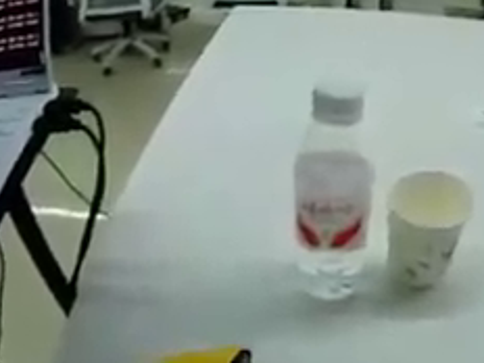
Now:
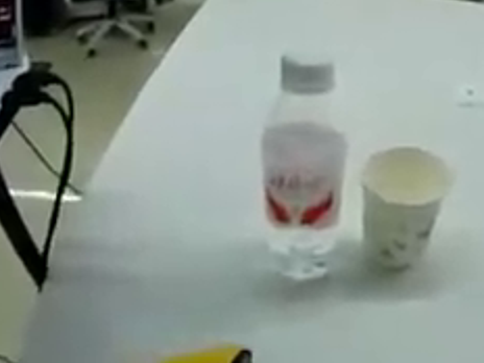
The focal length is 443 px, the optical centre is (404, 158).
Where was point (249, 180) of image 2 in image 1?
[279, 204]
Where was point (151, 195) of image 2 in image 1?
[177, 217]
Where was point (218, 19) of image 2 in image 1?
[237, 42]
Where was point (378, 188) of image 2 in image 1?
[404, 212]
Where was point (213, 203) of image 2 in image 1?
[240, 225]
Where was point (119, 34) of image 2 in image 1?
[135, 53]
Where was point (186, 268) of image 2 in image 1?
[215, 288]
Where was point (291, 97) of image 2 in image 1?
[322, 127]
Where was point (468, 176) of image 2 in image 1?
out of view
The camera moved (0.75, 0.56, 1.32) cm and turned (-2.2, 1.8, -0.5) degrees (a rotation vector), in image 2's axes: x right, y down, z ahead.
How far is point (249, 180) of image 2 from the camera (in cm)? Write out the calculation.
Match in image 1: (279, 204)
Lens distortion: too large to triangulate
Depth by eye: about 42.0 cm
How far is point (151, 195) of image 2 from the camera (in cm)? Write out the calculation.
Match in image 1: (177, 217)
Lens distortion: too large to triangulate
Depth by eye: about 37.7 cm
